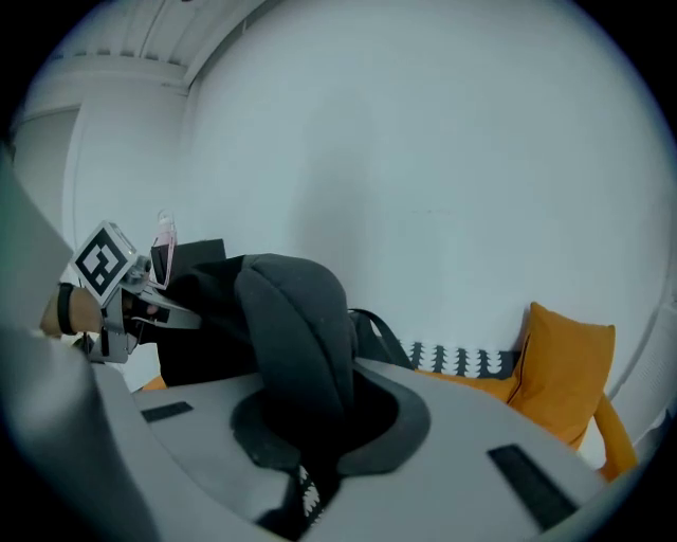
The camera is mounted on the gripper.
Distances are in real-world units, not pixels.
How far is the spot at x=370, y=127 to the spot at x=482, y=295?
49.5 cm.
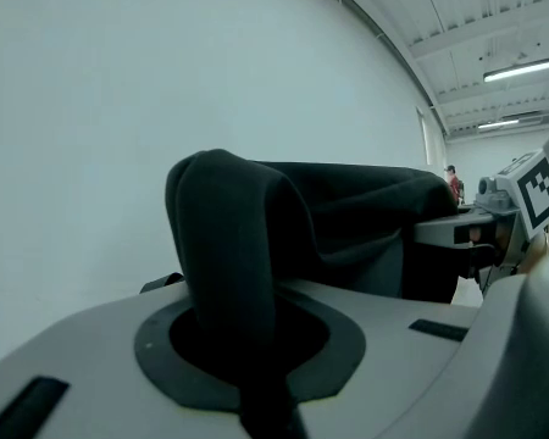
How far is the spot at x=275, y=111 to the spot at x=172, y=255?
50.9 cm.
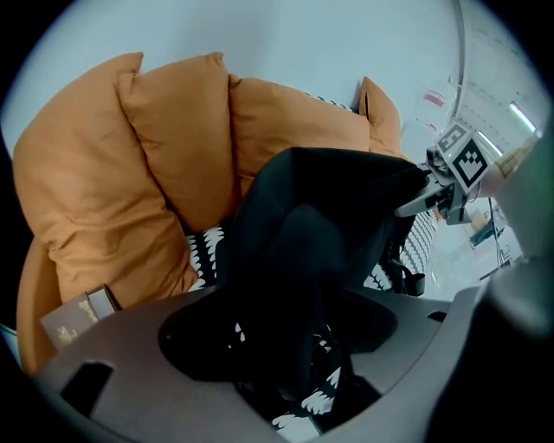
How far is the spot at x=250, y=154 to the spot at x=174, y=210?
18.4 cm.
